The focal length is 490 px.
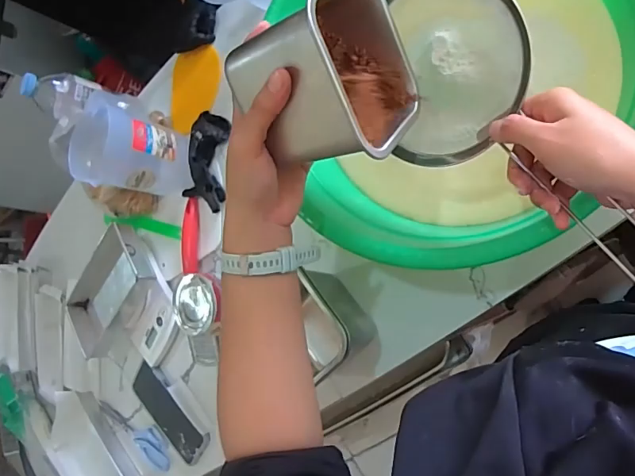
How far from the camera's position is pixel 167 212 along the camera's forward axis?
0.71 metres

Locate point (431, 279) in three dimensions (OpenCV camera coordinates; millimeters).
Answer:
(118, 44, 501)

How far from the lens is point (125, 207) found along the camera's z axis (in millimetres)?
720

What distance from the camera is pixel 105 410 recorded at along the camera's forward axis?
0.80 m

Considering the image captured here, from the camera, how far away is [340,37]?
0.37m

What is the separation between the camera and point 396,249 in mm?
378

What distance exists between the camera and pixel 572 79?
1.225 feet

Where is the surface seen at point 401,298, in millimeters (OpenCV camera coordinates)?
(89, 64, 518)

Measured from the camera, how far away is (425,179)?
1.462ft

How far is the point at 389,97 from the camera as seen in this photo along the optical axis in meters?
0.37

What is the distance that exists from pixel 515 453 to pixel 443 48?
35.7 centimetres

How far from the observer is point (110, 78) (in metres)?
1.75

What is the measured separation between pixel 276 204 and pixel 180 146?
36.7 cm

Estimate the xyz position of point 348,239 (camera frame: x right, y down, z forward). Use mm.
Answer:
(25, 1, 402)
